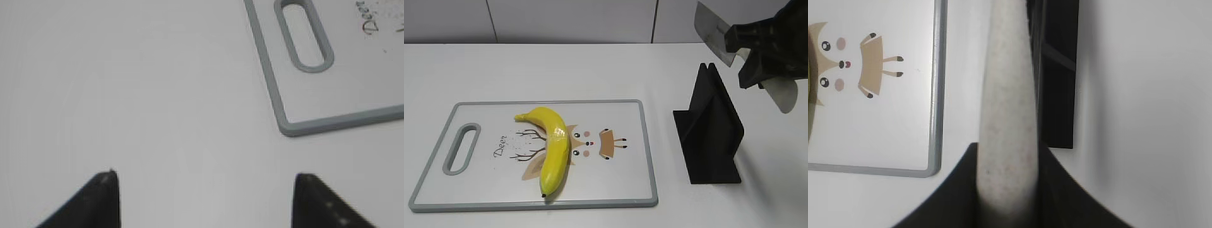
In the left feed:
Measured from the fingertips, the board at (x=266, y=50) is thirteen inches away.
